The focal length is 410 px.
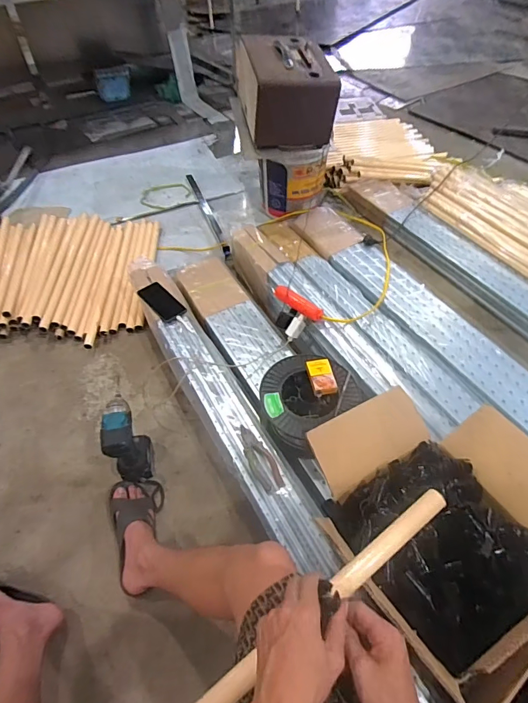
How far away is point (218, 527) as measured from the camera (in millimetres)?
993

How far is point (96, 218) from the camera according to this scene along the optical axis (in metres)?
1.694

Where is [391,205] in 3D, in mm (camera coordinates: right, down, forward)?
(531, -605, 1721)

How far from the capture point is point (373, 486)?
2.680 feet

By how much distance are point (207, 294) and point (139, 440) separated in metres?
0.539

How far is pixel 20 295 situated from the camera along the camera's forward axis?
4.577ft

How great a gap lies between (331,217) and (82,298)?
97.9cm

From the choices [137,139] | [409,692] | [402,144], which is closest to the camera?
[409,692]

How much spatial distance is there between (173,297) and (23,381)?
1.703ft

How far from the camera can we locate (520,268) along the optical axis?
1.428 m

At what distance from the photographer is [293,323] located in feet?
3.944

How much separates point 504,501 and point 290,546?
0.423m

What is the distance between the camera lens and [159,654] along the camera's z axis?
822mm

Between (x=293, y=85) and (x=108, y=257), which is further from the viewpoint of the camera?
(x=108, y=257)

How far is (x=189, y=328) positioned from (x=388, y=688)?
37.23 inches

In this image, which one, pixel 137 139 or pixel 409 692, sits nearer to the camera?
pixel 409 692

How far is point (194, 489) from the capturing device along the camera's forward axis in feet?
3.418

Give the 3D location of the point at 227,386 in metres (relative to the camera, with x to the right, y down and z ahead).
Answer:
(-0.095, 0.091, 1.068)

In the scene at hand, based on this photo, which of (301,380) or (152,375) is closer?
(301,380)

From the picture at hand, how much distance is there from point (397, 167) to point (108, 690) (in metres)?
1.957

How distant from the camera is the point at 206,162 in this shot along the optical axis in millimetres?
2088

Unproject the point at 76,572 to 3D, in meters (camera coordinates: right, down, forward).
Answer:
(-0.419, 0.495, 0.928)

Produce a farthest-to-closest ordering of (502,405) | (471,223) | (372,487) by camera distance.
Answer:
(471,223) > (502,405) > (372,487)
